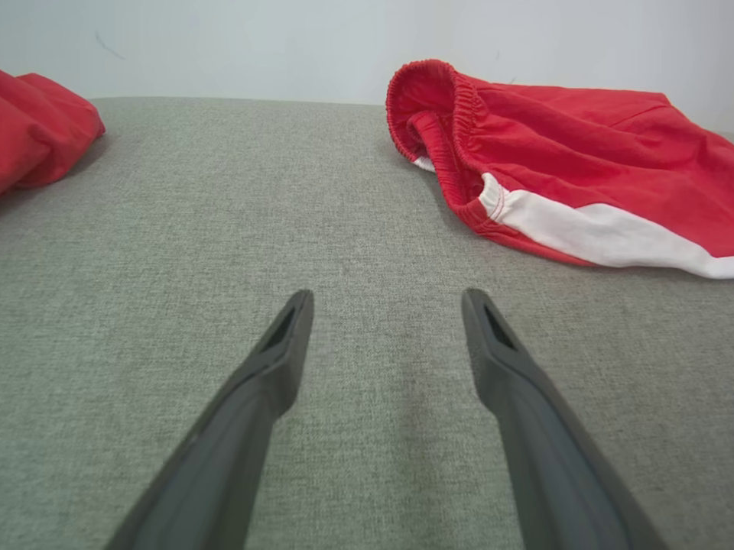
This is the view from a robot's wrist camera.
Question: Give me the depth of the garment at pixel 605,175. In cm, please. A rough figure will do.
Answer: 23

Question: Is the point at 732,522 further back in the scene than the point at 633,176? Reply YES or NO.
Answer: NO

Question: How far is the point at 54,476 from the garment at pixel 605,175 in cm? A rough figure will do.
Answer: 31

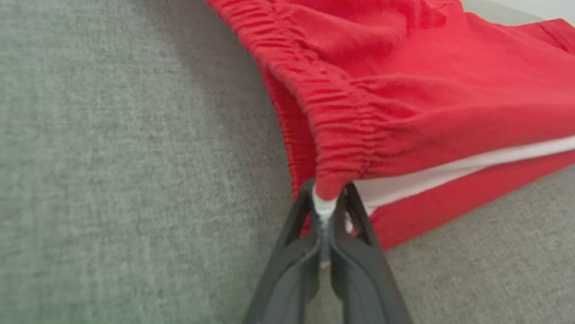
Question: Give me the depth of the point at 566,293. In cm, please. A rough figure will do.
Answer: 14

Question: How far is the point at 19,195 from the point at 235,295 in cm? A rough figure will do.
Answer: 5

